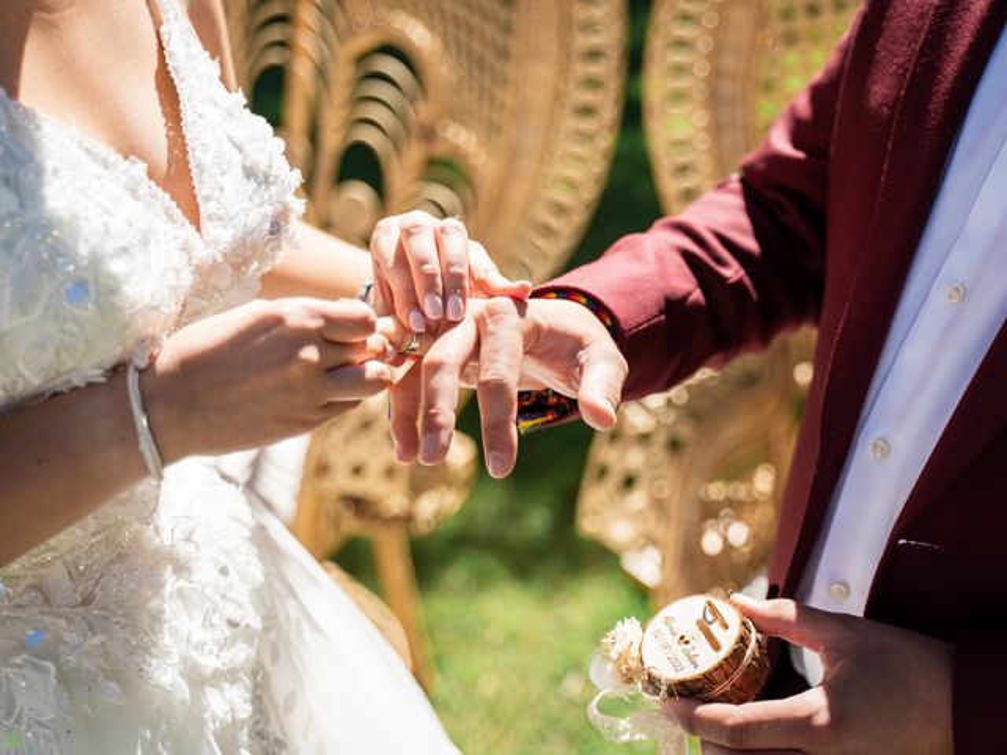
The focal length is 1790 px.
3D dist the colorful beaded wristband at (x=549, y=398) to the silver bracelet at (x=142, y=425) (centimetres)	25.1
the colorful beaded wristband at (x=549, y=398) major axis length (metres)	0.079
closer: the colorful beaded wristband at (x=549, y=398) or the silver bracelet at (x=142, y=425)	silver bracelet
